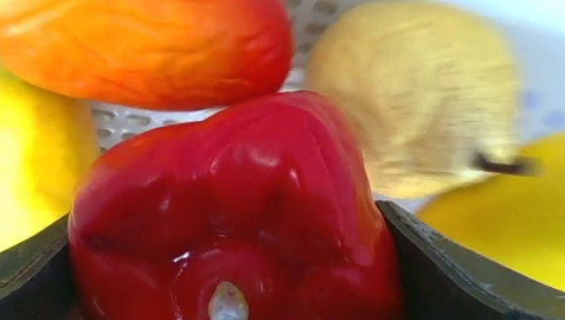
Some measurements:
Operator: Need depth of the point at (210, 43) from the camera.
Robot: Depth: 15.2 cm.
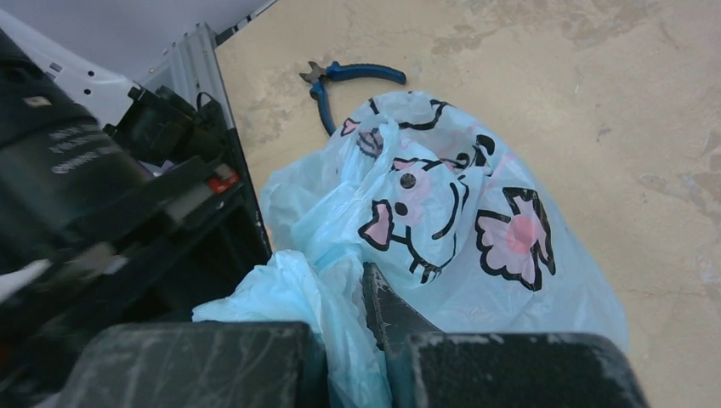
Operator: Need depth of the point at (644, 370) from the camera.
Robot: Depth: 27.8 cm.
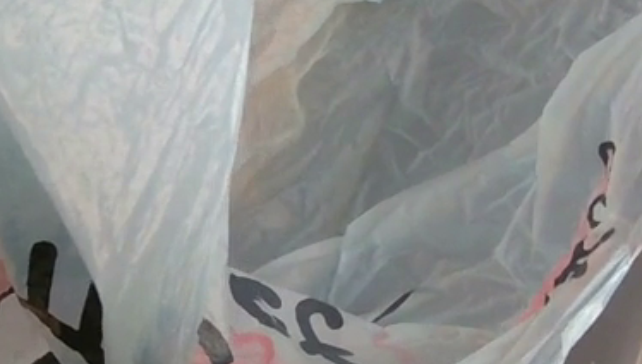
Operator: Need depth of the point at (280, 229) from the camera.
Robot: Depth: 32.3 cm.
